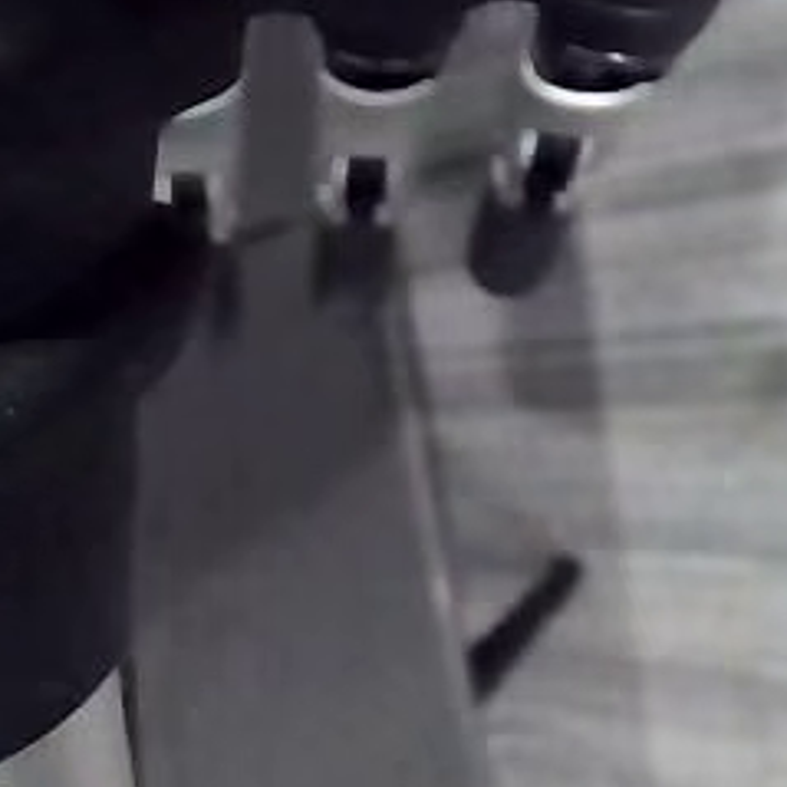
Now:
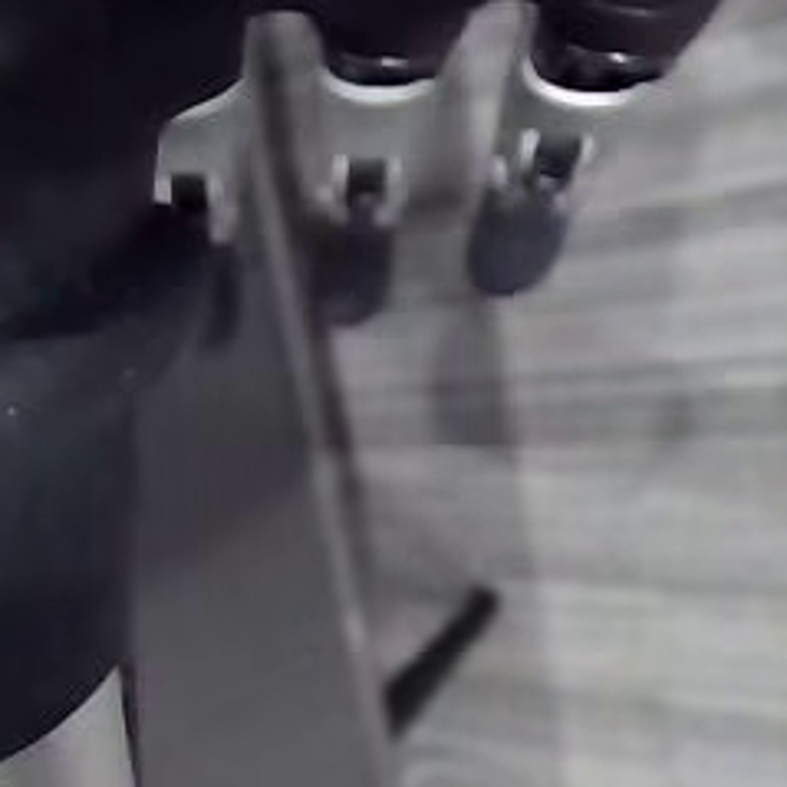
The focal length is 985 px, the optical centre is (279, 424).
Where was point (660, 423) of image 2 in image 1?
[759, 382]
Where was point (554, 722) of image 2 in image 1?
[638, 695]
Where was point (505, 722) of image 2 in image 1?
[586, 695]
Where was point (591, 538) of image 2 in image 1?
[682, 504]
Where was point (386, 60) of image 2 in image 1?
on the gripper
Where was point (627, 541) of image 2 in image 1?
[721, 508]
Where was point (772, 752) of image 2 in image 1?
out of view
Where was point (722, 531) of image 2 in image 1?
out of view
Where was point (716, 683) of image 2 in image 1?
out of view
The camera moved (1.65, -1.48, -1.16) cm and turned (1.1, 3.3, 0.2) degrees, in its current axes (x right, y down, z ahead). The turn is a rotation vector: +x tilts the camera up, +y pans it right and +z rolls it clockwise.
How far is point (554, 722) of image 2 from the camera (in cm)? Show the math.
Same point in image 1: (638, 695)
Lens distortion: small
Corrected for the turn = (638, 695) rotated by (-1.1, -3.3, -0.2) degrees = (578, 709)
Parallax in x = 578 - 554 = 24 px
Pixels from centre = 578 - 279 = 299 px
Depth = (focal length · move right - pixels from centre · move ahead) / parallax = (985 · 1.65 - 299 · (-1.16)) / 24 = (1625.25 - (-346.84)) / 24 = 1972.09 / 24 = 82.2 cm
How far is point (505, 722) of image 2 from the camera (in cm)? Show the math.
Same point in image 1: (586, 695)
Lens distortion: small
Corrected for the turn = (586, 695) rotated by (-1.1, -3.3, -0.2) degrees = (527, 710)
Parallax in x = 527 - 505 = 22 px
Pixels from centre = 527 - 279 = 248 px
Depth = (focal length · move right - pixels from centre · move ahead) / parallax = (985 · 1.65 - 248 · (-1.16)) / 22 = (1625.25 - (-287.68)) / 22 = 1912.93 / 22 = 87.0 cm
